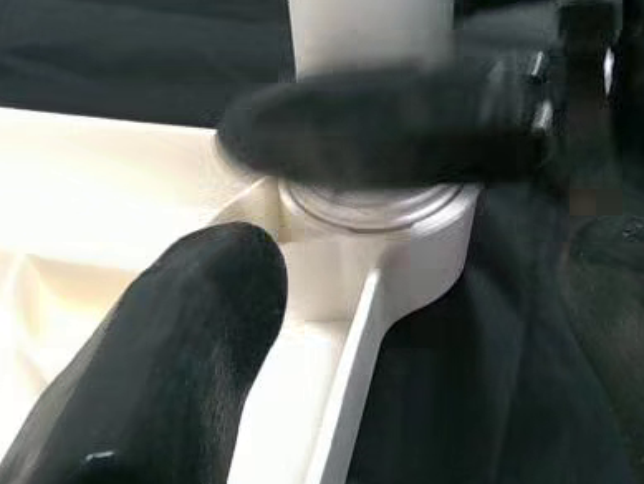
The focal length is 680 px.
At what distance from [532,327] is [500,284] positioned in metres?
0.018

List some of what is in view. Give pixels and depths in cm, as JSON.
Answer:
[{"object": "corner socket", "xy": [374, 216], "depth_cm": 17.4}]

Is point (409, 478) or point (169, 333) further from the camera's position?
point (409, 478)

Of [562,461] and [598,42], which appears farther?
[562,461]

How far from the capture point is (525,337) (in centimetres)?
20.5

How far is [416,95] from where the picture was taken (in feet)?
0.420

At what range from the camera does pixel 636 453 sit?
75mm

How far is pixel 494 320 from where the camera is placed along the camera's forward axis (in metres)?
0.209

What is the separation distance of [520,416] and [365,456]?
0.047 metres

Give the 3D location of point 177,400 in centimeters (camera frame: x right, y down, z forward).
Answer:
(-1.4, 1.5, 6.5)

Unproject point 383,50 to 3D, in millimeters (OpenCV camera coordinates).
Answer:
(15, -45, 155)

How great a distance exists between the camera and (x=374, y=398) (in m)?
0.195

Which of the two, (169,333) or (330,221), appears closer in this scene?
(169,333)

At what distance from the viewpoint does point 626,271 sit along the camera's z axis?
0.260ft

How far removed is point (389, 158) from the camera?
0.430 feet

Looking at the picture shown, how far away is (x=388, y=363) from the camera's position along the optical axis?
0.203 meters

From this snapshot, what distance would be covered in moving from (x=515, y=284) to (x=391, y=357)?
49 millimetres
